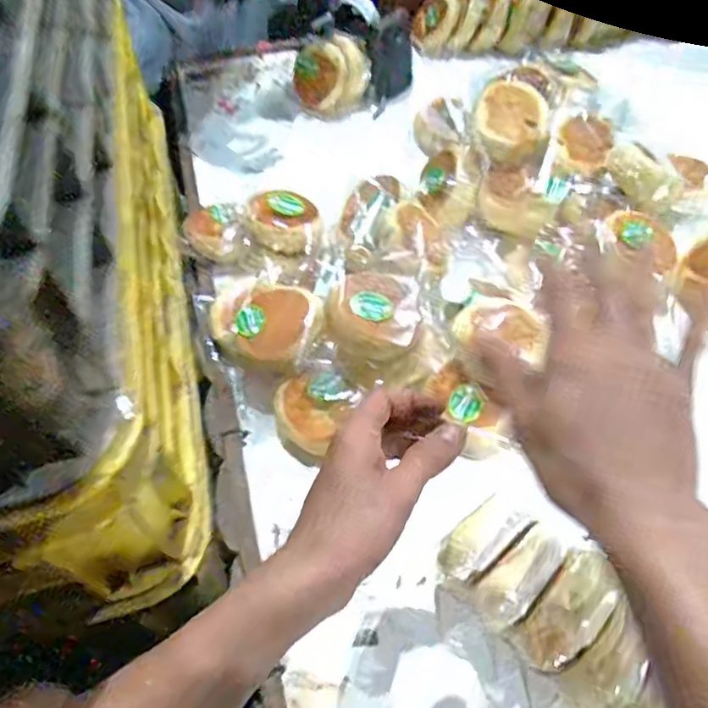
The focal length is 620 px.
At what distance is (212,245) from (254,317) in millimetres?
152

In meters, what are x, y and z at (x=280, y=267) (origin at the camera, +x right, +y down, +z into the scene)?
(-0.078, -0.092, 0.657)

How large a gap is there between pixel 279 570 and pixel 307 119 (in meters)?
0.755

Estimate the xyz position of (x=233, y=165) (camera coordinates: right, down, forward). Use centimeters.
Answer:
(-16.2, -25.3, 83.2)

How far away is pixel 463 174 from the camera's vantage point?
2.294 feet

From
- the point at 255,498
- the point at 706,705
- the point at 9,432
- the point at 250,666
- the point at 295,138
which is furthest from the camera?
the point at 295,138

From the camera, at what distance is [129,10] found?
0.969 m

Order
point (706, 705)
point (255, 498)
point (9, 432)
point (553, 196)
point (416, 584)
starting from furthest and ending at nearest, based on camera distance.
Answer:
point (553, 196) → point (255, 498) → point (416, 584) → point (9, 432) → point (706, 705)

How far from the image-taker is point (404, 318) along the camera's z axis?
57.5cm

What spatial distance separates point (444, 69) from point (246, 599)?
930mm

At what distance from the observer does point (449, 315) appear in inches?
23.76

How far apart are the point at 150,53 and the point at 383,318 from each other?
766 millimetres

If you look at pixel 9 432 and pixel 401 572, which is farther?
pixel 401 572

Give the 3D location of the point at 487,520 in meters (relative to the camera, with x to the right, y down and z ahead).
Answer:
(0.098, 0.122, 0.456)

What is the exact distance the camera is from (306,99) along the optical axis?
0.916 m

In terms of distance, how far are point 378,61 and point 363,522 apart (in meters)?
0.821

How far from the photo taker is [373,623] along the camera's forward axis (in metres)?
0.489

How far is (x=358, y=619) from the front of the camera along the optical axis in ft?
1.606

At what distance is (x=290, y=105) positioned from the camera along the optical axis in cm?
94.0

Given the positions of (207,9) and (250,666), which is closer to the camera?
(250,666)

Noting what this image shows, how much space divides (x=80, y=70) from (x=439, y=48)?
28.90 inches

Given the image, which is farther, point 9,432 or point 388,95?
point 388,95

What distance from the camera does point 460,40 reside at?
989mm
